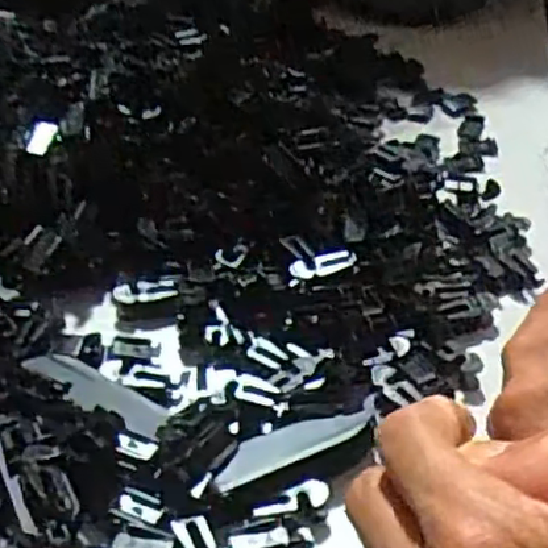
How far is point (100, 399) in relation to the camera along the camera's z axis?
0.318 metres

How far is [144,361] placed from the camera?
1.152 ft

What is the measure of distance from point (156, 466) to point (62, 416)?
39mm

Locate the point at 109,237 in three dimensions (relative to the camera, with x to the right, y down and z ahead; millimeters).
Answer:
(-70, -15, 382)

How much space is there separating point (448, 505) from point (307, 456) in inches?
4.69

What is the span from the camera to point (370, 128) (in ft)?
1.566

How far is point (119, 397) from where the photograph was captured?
1.057 ft

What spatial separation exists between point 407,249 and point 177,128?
118 mm

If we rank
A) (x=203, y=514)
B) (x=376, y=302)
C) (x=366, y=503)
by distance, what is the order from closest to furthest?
1. (x=366, y=503)
2. (x=203, y=514)
3. (x=376, y=302)

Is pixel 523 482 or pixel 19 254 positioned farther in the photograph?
pixel 19 254

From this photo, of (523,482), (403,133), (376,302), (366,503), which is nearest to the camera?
(523,482)

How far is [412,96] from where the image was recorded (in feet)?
1.682

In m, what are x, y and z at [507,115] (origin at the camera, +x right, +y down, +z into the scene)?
(0.133, -0.090, 0.495)

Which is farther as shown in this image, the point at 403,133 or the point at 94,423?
the point at 403,133

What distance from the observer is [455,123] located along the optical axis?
0.493m

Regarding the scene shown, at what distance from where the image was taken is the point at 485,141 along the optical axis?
0.475m

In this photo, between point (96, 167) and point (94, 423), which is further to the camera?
point (96, 167)

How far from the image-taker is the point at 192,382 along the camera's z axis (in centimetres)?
34.7

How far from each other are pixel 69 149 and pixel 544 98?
11.02 inches

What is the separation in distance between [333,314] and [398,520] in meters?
0.155

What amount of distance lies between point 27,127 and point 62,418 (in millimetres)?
147

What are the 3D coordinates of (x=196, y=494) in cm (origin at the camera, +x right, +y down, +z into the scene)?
(-2.6, 7.4, 29.4)

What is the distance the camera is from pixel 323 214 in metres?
0.391
